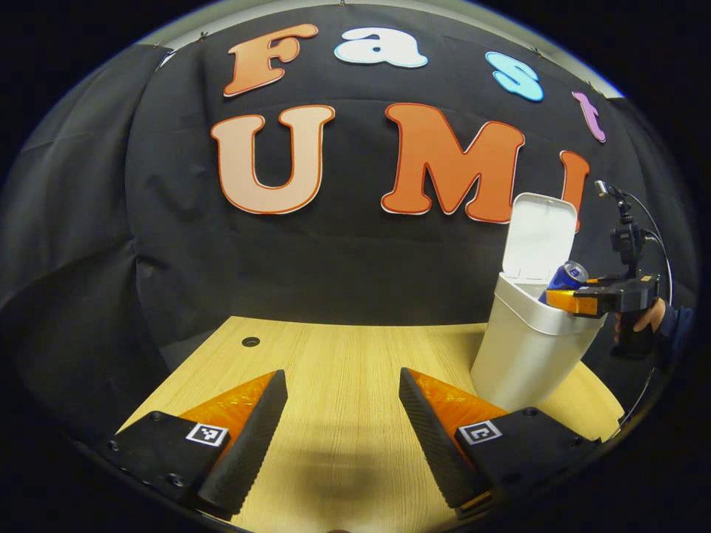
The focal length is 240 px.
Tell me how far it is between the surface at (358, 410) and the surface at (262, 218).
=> roughly 51.6 cm
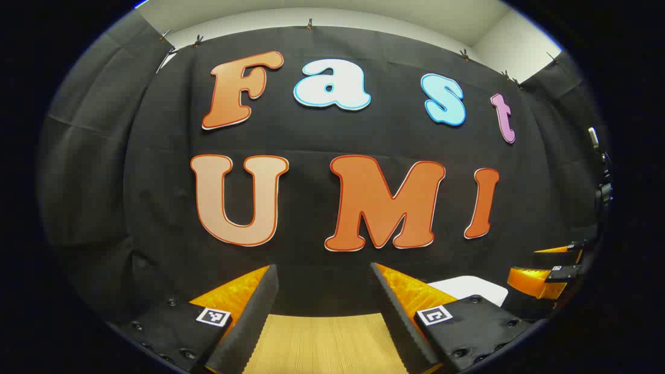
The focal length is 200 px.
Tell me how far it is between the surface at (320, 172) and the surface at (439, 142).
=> roughly 36.2 cm
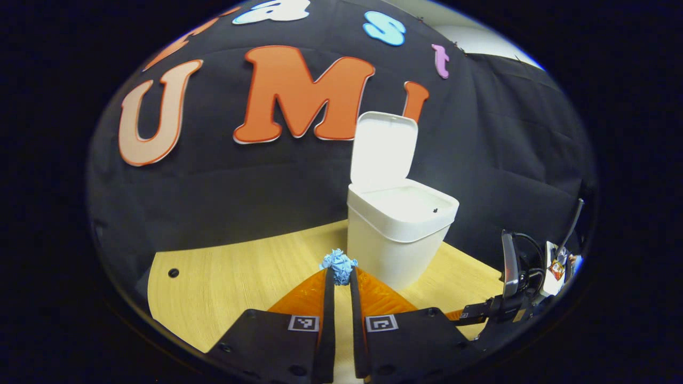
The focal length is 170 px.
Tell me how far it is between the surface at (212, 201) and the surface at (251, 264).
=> roughly 23.9 cm
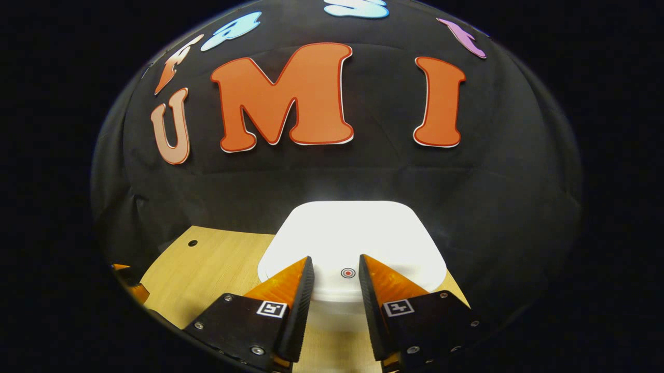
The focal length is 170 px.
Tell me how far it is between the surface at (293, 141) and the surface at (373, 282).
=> roughly 35.5 cm
